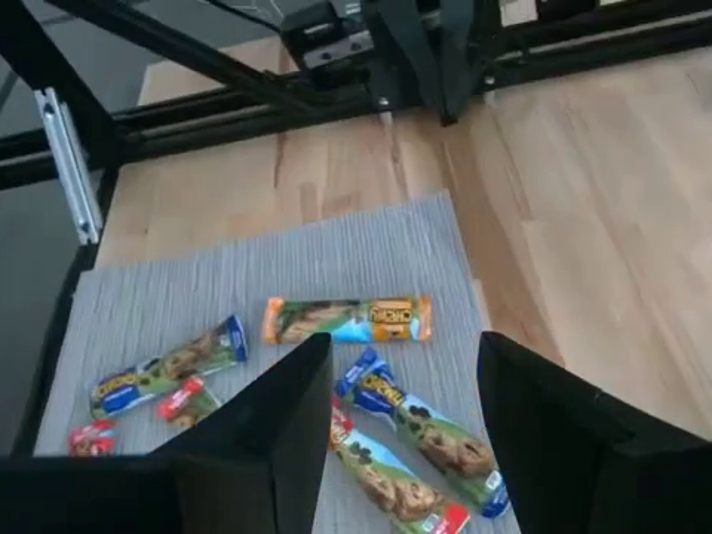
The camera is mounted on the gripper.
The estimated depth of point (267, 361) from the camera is 38.6cm.
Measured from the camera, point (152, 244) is 48.3cm away.
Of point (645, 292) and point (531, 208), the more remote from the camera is point (531, 208).
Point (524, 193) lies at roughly 42.8cm from the camera.
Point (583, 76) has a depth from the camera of 49.1cm.
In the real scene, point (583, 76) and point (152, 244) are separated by 47.1cm, point to point.
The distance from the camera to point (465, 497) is 30.0cm.
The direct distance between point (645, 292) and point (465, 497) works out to 20.2cm.
